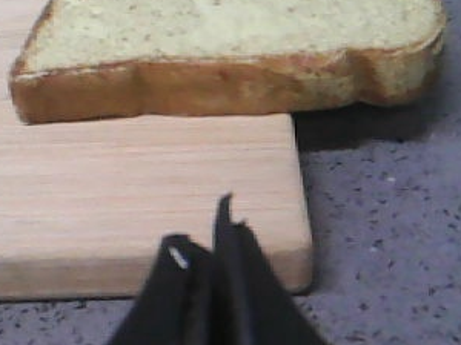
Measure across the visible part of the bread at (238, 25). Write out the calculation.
Actual size ~ 14.0 cm
Opposite edges: (29, 33), (444, 18)
Size in the image = sqrt((444 - 29)**2 + (33 - 18)**2) = 415 px
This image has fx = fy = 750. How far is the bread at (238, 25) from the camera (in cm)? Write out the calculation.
Depth = focal length * actual size / size in the image = 750 * 14.0 / 415 = 25.3 cm
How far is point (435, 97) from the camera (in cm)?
27.5
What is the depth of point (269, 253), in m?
0.190
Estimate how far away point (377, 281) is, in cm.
19.9
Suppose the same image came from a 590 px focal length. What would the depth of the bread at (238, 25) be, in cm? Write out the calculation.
Depth = focal length * actual size / size in the image = 590 * 14.0 / 415 = 19.9 cm
